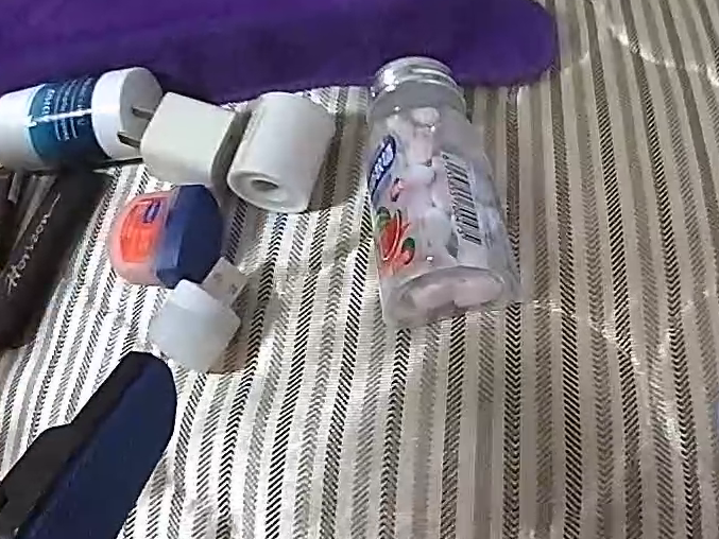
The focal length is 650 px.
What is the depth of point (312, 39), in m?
0.224
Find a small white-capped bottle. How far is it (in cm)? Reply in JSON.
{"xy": [437, 220], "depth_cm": 17.0}
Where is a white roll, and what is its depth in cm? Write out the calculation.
Pixel: (277, 162)
Endpoints: (261, 207), (303, 96)
Size in pixels = sqrt((303 - 261)**2 + (207 - 96)**2) = 119 px
True size ~ 4.0 cm
Distance from the camera = focal length * true size / size in pixels = 650 * 4.0 / 119 = 21.8 cm
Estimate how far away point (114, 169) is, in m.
0.241
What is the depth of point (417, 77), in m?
0.205
